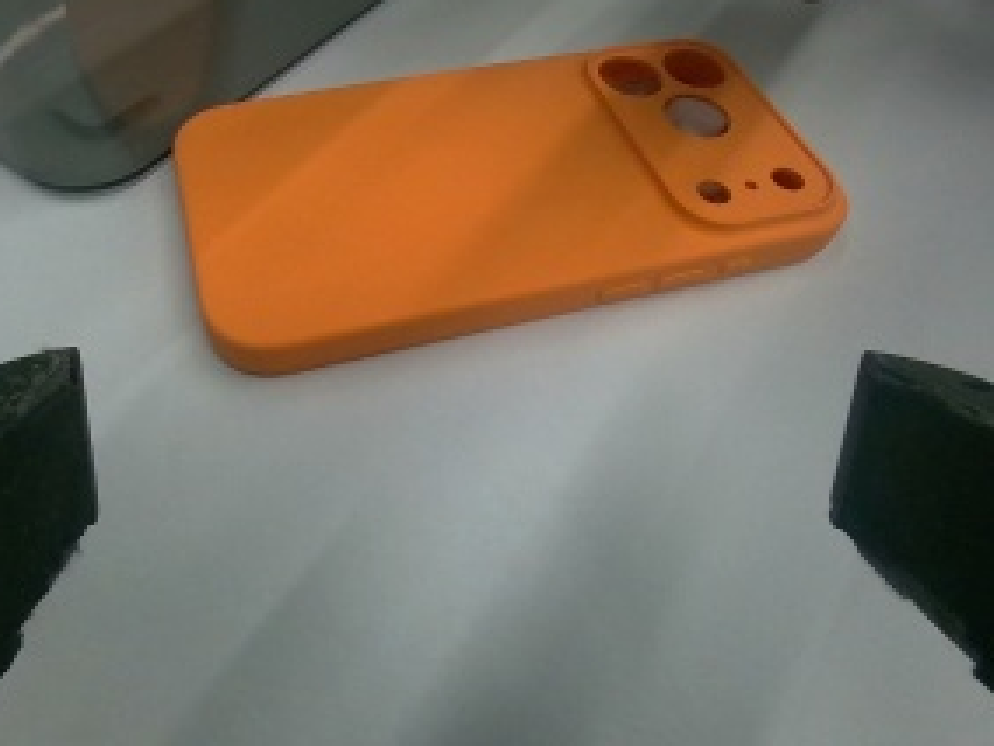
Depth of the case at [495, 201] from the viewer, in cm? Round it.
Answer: 17 cm
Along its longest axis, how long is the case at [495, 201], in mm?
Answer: 150 mm
